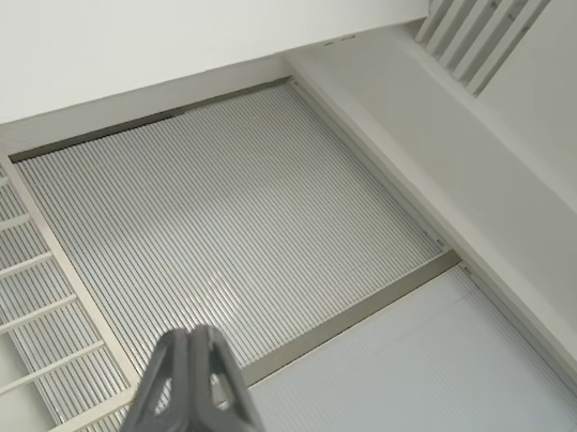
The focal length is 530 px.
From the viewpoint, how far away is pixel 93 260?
1.494 meters

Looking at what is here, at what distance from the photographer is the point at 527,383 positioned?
1.708 meters

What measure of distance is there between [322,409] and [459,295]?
632 mm

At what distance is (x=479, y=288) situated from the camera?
184.3 centimetres

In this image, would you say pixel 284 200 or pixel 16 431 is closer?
pixel 16 431

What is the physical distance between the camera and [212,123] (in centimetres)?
189.4

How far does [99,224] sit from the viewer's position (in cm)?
156.1

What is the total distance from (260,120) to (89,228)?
77.3 cm

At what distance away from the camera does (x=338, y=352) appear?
1.571m

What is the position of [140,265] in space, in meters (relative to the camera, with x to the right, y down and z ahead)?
(-0.449, 0.154, 1.538)

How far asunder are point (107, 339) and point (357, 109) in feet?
3.949

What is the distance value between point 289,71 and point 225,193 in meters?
0.645

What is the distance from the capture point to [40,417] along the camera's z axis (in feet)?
3.951

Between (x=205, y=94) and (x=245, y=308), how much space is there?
0.835m

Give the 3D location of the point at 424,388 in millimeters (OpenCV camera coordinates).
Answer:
(398, 518, 1594)

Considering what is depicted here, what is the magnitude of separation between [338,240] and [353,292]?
0.626 ft

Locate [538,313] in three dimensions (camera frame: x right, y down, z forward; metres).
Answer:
(0.742, 0.300, 1.672)

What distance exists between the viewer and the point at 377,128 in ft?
6.337

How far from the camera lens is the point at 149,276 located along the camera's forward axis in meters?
1.530

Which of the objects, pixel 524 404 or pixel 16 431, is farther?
pixel 524 404
